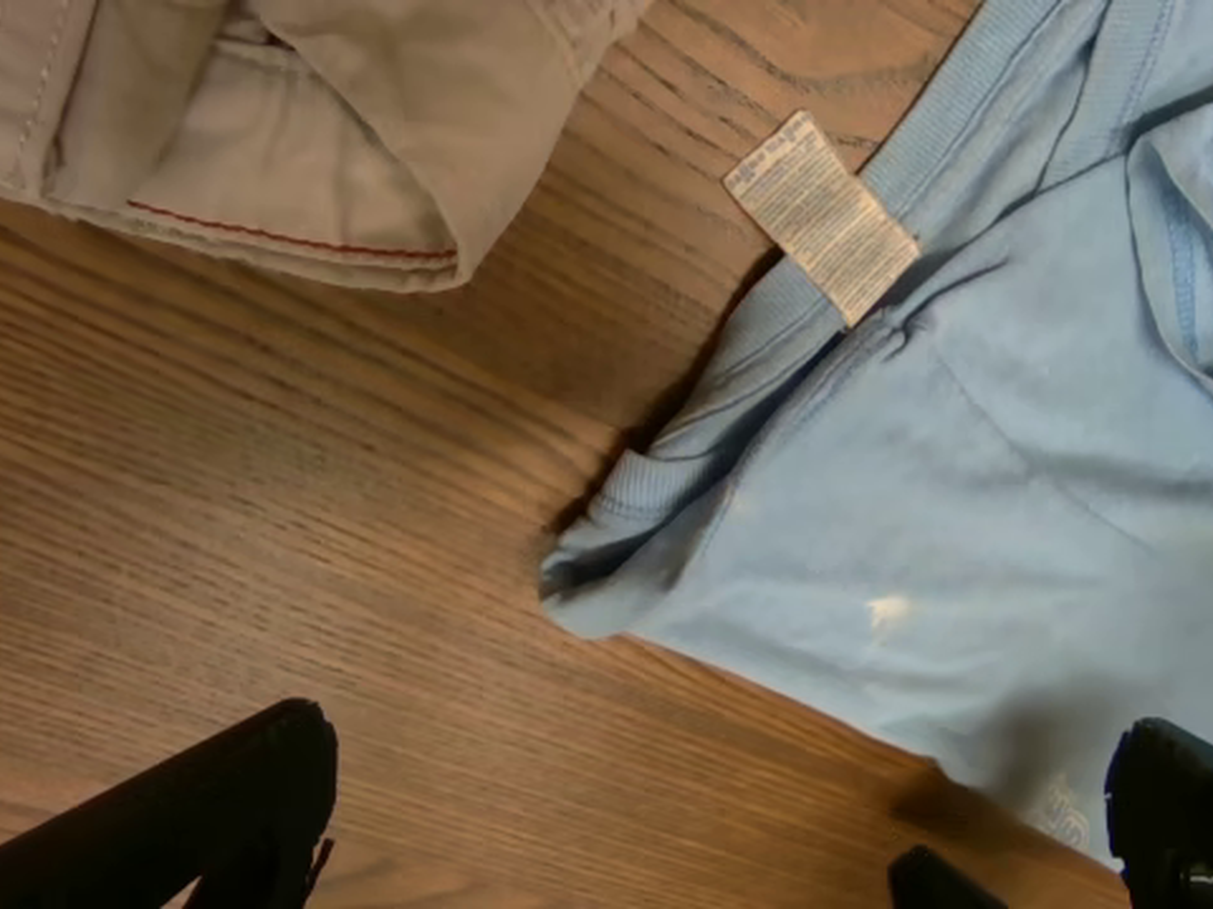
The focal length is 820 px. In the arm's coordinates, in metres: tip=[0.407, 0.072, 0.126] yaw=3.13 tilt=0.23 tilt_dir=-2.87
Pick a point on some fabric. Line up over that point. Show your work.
Fabric: at (1032, 516)
Where the gripper would land: (616, 394)
Error right in the image: about 0.125 m
Error up in the image: about -0.045 m
Image right, in the arm's axes = (cos(yaw), sin(yaw)) = (cos(3.13), sin(3.13)) = (-1.000, 0.012)
Image up, in the arm's axes = (-sin(yaw), cos(yaw)) = (-0.012, -1.000)
Move = error right * image right + error up * image up = 0.125 * (-1.000, 0.012) + (-0.045) * (-0.012, -1.000) = (-0.124, 0.046) m
Target = tip + move = (0.407, 0.072) + (-0.124, 0.046) = (0.283, 0.118) m
Distance to move = sqrt((-0.124)^2 + 0.046^2) = 0.132 m
Already lined up (within 0.02 m)? 0.132 >= 0.02, so no
